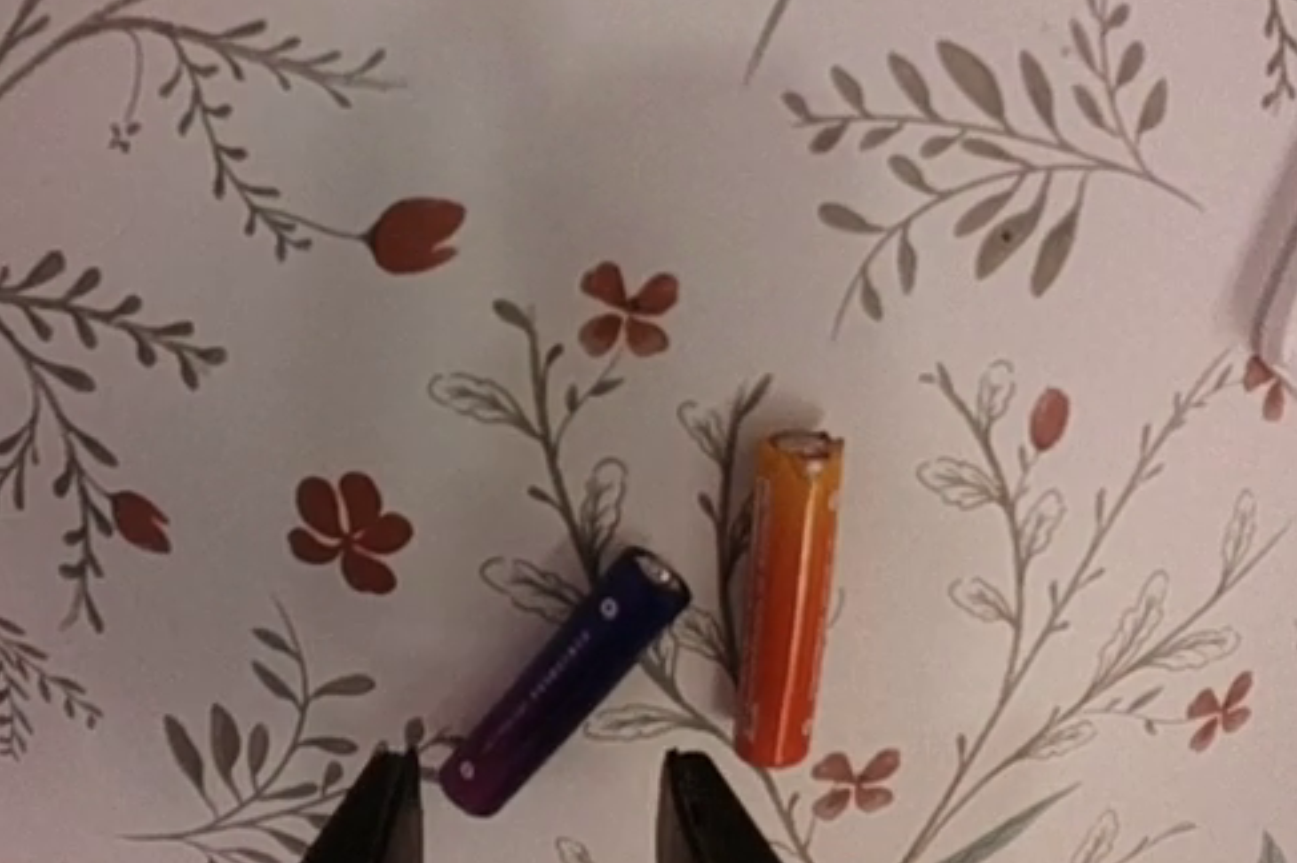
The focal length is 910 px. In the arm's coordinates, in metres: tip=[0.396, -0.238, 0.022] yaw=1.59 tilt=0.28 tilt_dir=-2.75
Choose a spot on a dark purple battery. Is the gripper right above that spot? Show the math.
Dark purple battery: pixel (565, 683)
Going straight down, the gripper lands at: (553, 726)
Gap right in the picture ≈ 0.001 m
Gap up in the picture ≈ 0.007 m
Picture right, in the arm's axes = (cos(yaw), sin(yaw)) = (cos(1.59), sin(1.59)) = (-0.019, 1.000)
Picture up, in the arm's axes = (-sin(yaw), cos(yaw)) = (-1.000, -0.019)
Move = gap right * picture right + gap up * picture up = 0.001 * (-0.019, 1.000) + 0.007 * (-1.000, -0.019) = (-0.007, 0.001) m
New position = tip + move = (0.396, -0.238) + (-0.007, 0.001) = (0.389, -0.237) m
Length of the move = sqrt((-0.007)^2 + 0.001^2) = 0.007 m
Lined up (within 0.02 m)? 0.007 < 0.02, so yes
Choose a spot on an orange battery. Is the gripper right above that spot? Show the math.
Orange battery: pixel (786, 595)
Going straight down, the gripper lands at: (553, 726)
Gap right in the picture ≈ 0.026 m
Gap up in the picture ≈ 0.020 m
Picture right, in the arm's axes = (cos(yaw), sin(yaw)) = (cos(1.59), sin(1.59)) = (-0.019, 1.000)
Picture up, in the arm's axes = (-sin(yaw), cos(yaw)) = (-1.000, -0.019)
Move = gap right * picture right + gap up * picture up = 0.026 * (-0.019, 1.000) + 0.020 * (-1.000, -0.019) = (-0.020, 0.026) m
New position = tip + move = (0.396, -0.238) + (-0.020, 0.026) = (0.376, -0.212) m
Length of the move = sqrt((-0.020)^2 + 0.026^2) = 0.033 m
Lined up (within 0.02 m)? 0.033 >= 0.02, so no
